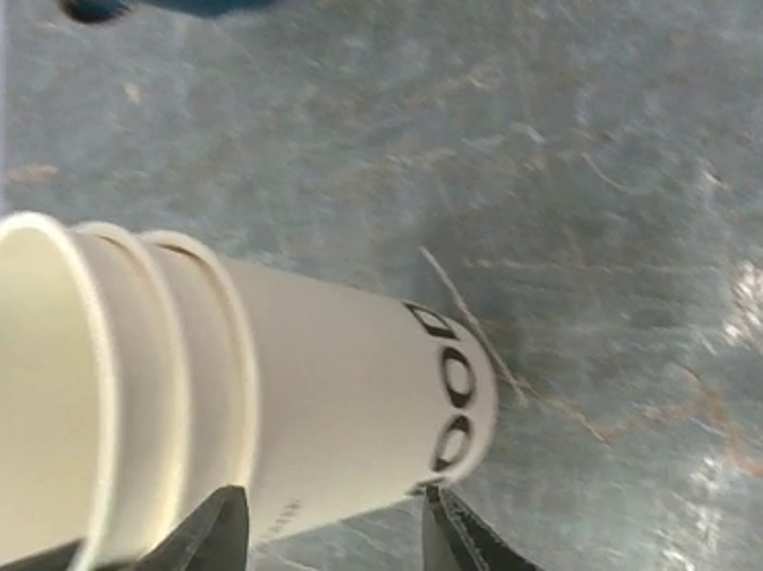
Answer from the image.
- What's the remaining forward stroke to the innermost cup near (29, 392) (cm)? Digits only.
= 5.7
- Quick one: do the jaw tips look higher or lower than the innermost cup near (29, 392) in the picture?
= lower
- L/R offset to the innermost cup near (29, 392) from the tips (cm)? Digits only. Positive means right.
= -8.2
